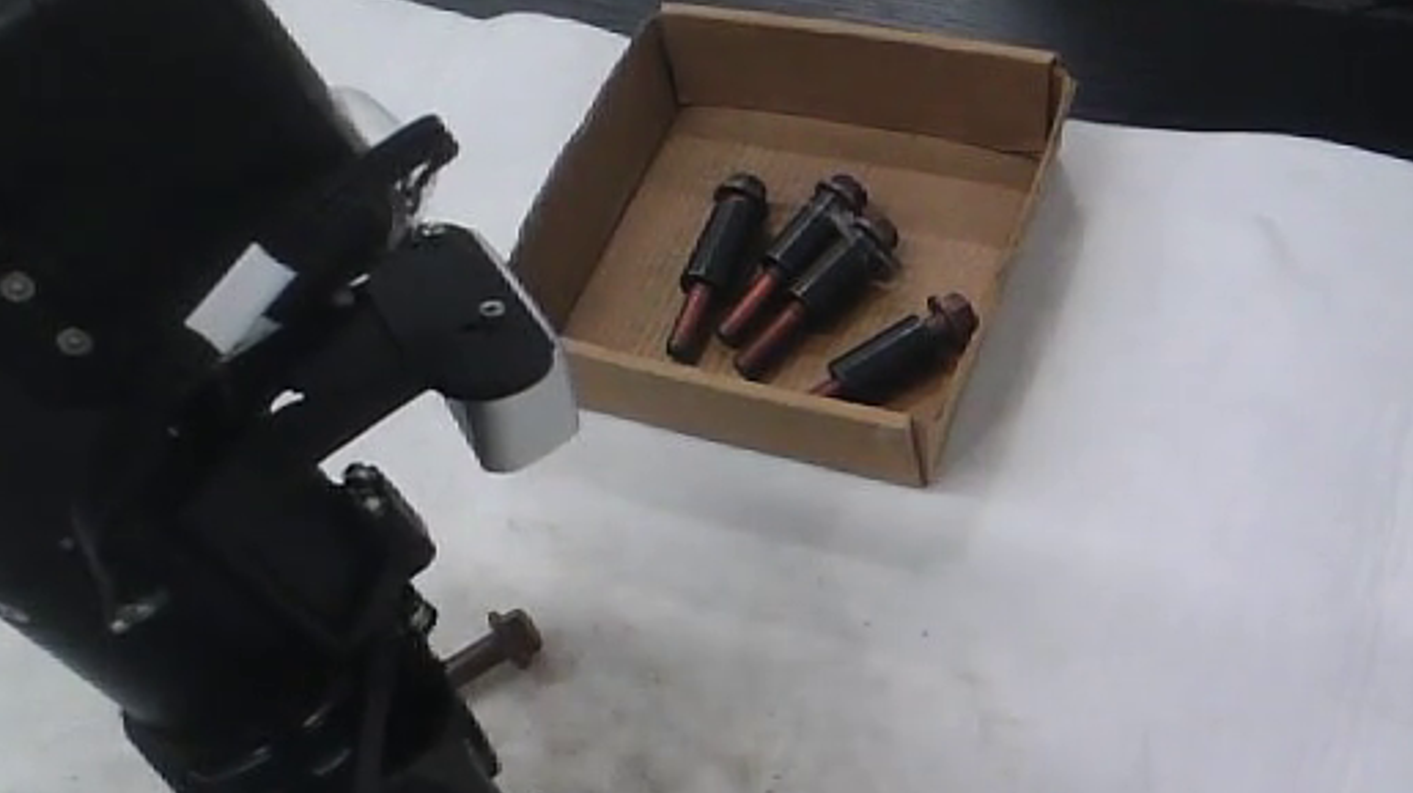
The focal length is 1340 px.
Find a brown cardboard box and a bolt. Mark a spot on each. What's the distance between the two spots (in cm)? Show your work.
Brown cardboard box: pixel (947, 124), depth ≈ 48.4 cm
Bolt: pixel (514, 640), depth ≈ 41.1 cm
Offset across the image ≈ 22.9 cm
Depth offset = 48.4 - 41.1 = 7.3 cm
Distance = √(offset across the image² + depth offset²) = √(22.9² + 7.3²) = 24.0 cm
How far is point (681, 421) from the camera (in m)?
0.444
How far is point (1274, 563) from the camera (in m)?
0.399
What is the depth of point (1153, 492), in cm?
41.6
